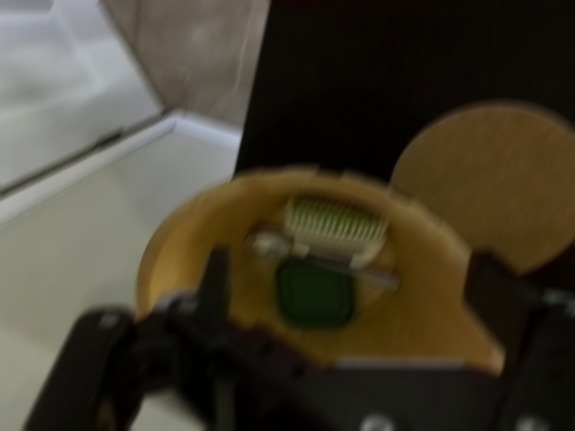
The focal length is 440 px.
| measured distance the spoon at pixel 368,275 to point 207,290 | 380 millimeters. |
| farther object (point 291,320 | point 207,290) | Point 291,320. |
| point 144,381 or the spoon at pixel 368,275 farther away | The spoon at pixel 368,275. |
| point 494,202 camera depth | 433 millimeters. |
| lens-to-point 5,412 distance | 450 millimeters. |
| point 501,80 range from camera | 394 millimeters. |
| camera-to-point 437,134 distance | 418 millimeters. |
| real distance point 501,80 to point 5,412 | 587 millimeters. |
